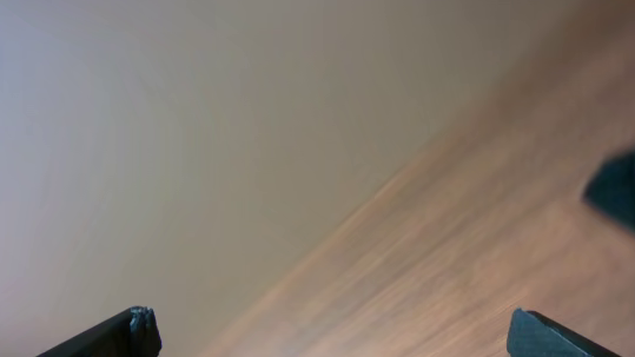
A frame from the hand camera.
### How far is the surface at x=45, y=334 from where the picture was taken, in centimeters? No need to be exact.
Around 79 centimeters.

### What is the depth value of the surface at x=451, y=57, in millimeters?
536 millimeters.

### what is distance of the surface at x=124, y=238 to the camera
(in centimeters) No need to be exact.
About 69 centimeters.

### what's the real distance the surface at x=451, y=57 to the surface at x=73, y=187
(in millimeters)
It's about 633 millimeters.

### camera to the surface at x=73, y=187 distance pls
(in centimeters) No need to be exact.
I'd estimate 65 centimeters.

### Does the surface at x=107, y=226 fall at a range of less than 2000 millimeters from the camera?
yes

